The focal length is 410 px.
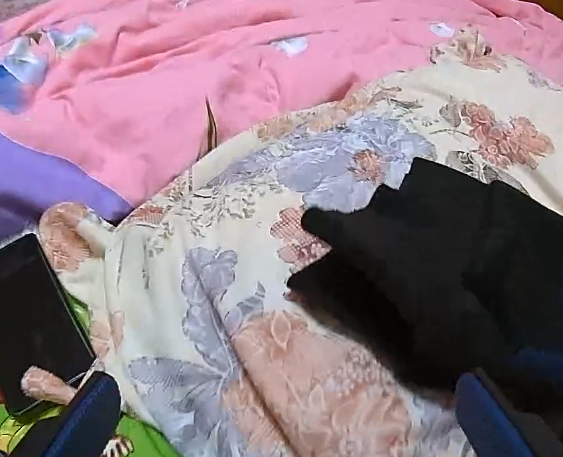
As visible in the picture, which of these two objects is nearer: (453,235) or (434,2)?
(453,235)

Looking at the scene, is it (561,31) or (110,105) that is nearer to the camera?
(110,105)

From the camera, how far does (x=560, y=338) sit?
6.65 inches

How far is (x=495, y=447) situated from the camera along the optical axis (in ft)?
0.255

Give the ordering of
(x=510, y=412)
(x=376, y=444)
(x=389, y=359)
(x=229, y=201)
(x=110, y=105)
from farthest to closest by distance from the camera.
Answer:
1. (x=110, y=105)
2. (x=229, y=201)
3. (x=389, y=359)
4. (x=376, y=444)
5. (x=510, y=412)

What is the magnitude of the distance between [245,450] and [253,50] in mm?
508

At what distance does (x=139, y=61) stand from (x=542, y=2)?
1541 millimetres

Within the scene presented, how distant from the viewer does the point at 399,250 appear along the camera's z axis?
0.191m

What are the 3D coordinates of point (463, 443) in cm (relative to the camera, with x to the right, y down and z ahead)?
(8.0, 9.3, 14.9)

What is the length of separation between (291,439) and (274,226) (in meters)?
0.120

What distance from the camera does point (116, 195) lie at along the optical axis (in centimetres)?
38.4

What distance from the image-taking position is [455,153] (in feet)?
1.039

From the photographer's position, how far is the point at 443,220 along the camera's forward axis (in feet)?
0.695

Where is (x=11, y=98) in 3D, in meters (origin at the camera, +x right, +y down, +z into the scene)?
(-0.343, -0.173, 0.422)

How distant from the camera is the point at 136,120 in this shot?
1.324 feet

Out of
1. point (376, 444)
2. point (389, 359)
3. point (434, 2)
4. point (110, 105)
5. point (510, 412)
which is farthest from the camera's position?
point (434, 2)

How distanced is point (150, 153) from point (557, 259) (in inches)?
14.29

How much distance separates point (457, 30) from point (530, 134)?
38.5 centimetres

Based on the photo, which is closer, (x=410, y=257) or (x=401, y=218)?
(x=410, y=257)

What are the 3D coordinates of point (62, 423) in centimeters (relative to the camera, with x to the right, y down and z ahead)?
(-5.2, 4.4, 7.8)

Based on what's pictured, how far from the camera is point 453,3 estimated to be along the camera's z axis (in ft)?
3.151

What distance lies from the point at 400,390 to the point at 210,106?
34.8 cm

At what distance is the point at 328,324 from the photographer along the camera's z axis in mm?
198
